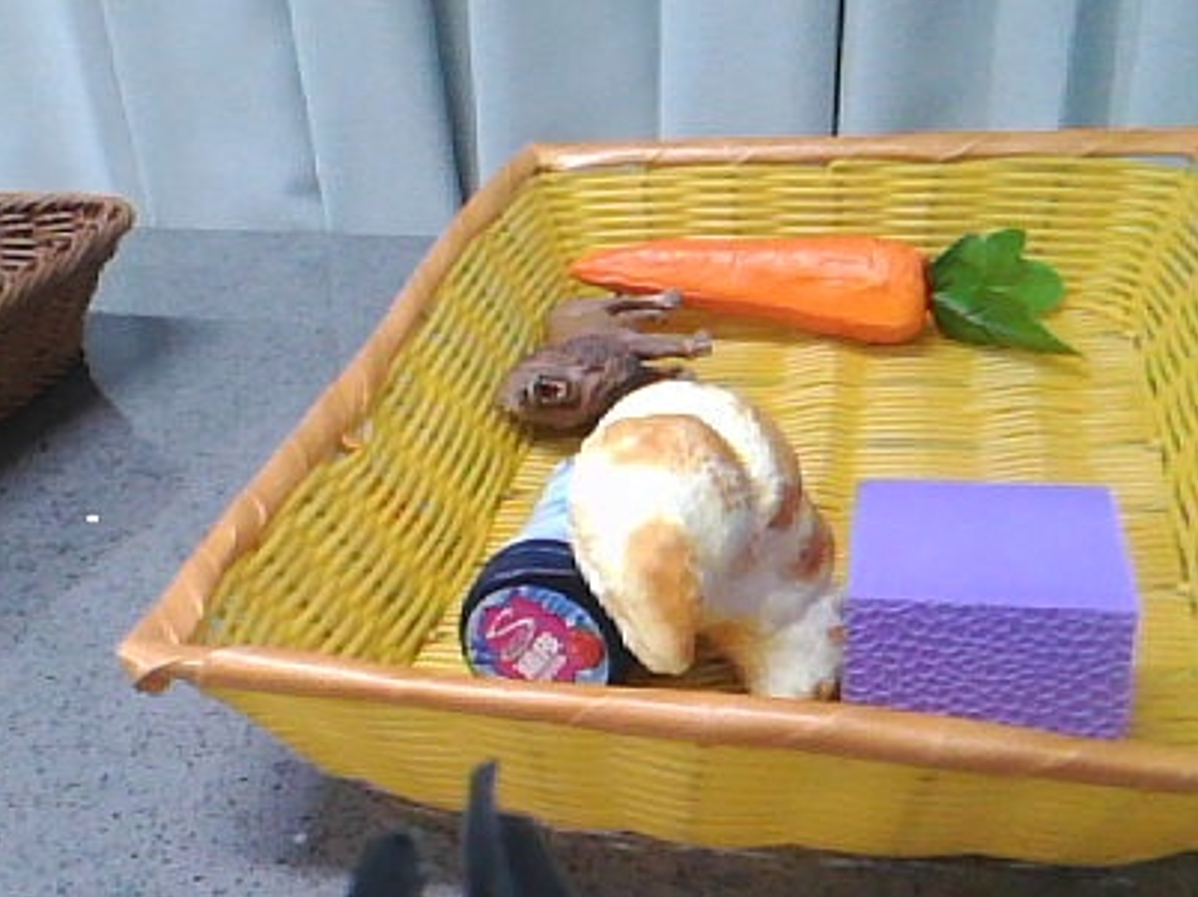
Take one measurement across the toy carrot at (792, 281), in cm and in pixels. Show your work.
Physical size ≈ 19.1 cm
Edges: (573, 273), (1061, 291)
Size in pixels = sqrt((1061 - 573)^2 + (291 - 273)^2) = 488 px
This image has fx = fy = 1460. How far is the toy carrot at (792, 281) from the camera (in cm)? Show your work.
Distance = focal length * physical size / size in pixels = 1460 * 19.1 / 488 = 57.1 cm
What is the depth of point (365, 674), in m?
0.318
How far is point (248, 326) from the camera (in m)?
0.710
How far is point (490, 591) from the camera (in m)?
0.384
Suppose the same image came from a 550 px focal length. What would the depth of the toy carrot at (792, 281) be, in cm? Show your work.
Distance = focal length * physical size / size in pixels = 550 * 19.1 / 488 = 21.5 cm
